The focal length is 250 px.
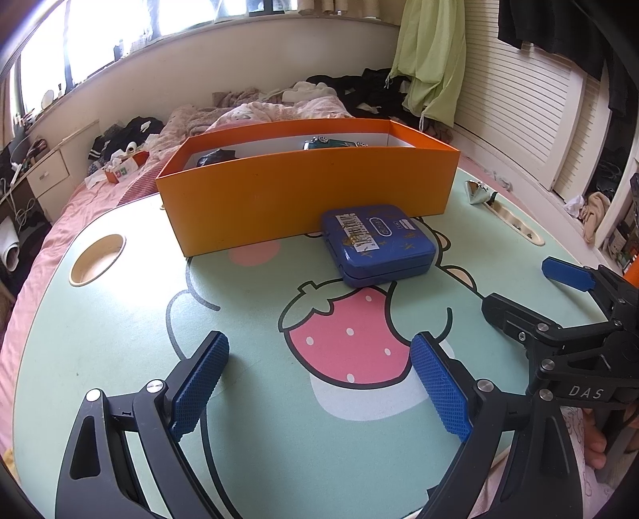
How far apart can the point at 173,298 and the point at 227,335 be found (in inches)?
2.10

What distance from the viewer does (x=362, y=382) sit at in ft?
0.327

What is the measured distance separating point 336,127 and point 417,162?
0.404 ft

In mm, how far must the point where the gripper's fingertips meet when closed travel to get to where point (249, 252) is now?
72

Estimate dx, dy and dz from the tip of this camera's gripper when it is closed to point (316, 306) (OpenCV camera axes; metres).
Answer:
(0.006, -0.013, 0.001)

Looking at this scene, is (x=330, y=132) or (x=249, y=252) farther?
(x=330, y=132)

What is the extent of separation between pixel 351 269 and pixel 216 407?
10.2cm

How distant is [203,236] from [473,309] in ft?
0.621

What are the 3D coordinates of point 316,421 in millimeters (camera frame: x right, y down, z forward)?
(4, 67, 87)

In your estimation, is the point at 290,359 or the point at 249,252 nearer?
the point at 290,359

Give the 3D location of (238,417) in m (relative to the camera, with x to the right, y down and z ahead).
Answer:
(-0.031, 0.068, 0.089)

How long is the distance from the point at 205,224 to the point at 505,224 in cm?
28.8

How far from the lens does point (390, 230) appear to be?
0.479 feet

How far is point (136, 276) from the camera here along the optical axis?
0.517 feet

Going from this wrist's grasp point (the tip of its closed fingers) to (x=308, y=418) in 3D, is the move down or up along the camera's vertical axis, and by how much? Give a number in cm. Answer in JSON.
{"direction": "down", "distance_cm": 3.1}

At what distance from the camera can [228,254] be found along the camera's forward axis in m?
0.167

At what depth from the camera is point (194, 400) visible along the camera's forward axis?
0.229 feet

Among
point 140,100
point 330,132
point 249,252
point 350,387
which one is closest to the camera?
point 350,387

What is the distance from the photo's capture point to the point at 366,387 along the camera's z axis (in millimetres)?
98

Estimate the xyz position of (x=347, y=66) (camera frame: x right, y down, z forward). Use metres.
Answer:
(0.216, -1.076, 0.923)

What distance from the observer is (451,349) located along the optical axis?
10.8cm

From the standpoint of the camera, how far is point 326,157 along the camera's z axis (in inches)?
5.43

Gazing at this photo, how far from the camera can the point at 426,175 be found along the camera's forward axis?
0.553ft

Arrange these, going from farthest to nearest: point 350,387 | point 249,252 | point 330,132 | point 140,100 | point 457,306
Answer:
1. point 140,100
2. point 330,132
3. point 249,252
4. point 457,306
5. point 350,387

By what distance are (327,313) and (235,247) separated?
8.8 centimetres

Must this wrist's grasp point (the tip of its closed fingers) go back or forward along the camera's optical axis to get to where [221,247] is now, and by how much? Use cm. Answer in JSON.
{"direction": "forward", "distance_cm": 3.7}
